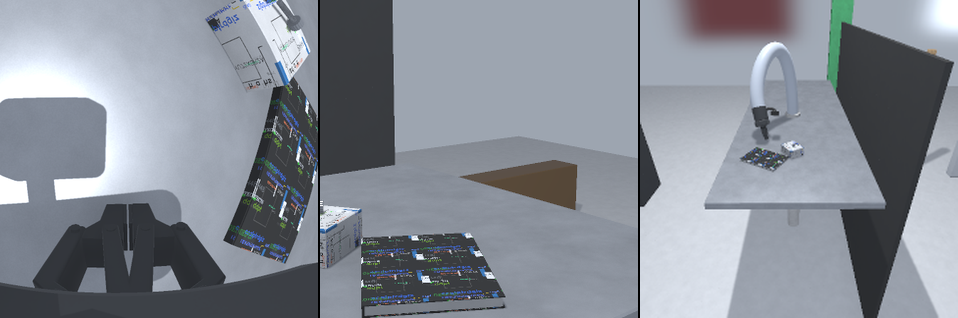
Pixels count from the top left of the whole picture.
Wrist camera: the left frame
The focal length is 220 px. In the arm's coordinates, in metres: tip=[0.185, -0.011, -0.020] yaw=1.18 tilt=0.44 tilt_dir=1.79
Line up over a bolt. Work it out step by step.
Bolt: pixel (292, 20)
Where the gripper would land: (122, 213)
Error right in the picture ≈ 0.124 m
Error up in the picture ≈ 0.139 m
Picture right, in the arm's axes = (cos(yaw), sin(yaw)) = (cos(1.18), sin(1.18)) = (0.381, 0.925)
Picture up, in the arm's axes = (-sin(yaw), cos(yaw)) = (-0.925, 0.381)
Move = error right × picture right + error up × picture up = 0.124 × (0.381, 0.925) + 0.139 × (-0.925, 0.381) = (-0.081, 0.168) m
New position = tip + move = (0.185, -0.011) + (-0.081, 0.168) = (0.104, 0.157) m
Distance to move = √((-0.081)² + 0.168²) = 0.187 m
Lined up before the move (within 0.02 m)? 0.187 ≥ 0.02, so no
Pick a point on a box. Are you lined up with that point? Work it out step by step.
Box: pixel (260, 42)
Where the gripper would land: (122, 213)
Error right in the picture ≈ 0.087 m
Error up in the picture ≈ 0.109 m
Picture right, in the arm's axes = (cos(yaw), sin(yaw)) = (cos(1.18), sin(1.18)) = (0.381, 0.925)
Picture up, in the arm's axes = (-sin(yaw), cos(yaw)) = (-0.925, 0.381)
Move = error right × picture right + error up × picture up = 0.087 × (0.381, 0.925) + 0.109 × (-0.925, 0.381) = (-0.068, 0.122) m
New position = tip + move = (0.185, -0.011) + (-0.068, 0.122) = (0.117, 0.111) m
Distance to move = √((-0.068)² + 0.122²) = 0.140 m
Lined up (within 0.02 m)? 0.140 ≥ 0.02, so no
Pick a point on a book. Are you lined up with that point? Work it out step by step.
Book: pixel (279, 177)
Where the gripper would land: (122, 213)
Error right in the picture ≈ 0.143 m
Error up in the picture ≈ 0.012 m
Picture right, in the arm's axes = (cos(yaw), sin(yaw)) = (cos(1.18), sin(1.18)) = (0.381, 0.925)
Picture up, in the arm's axes = (-sin(yaw), cos(yaw)) = (-0.925, 0.381)
Move = error right × picture right + error up × picture up = 0.143 × (0.381, 0.925) + 0.012 × (-0.925, 0.381) = (0.043, 0.137) m
New position = tip + move = (0.185, -0.011) + (0.043, 0.137) = (0.228, 0.126) m
Distance to move = √(0.043² + 0.137²) = 0.144 m
Lined up (within 0.02 m)? 0.144 ≥ 0.02, so no
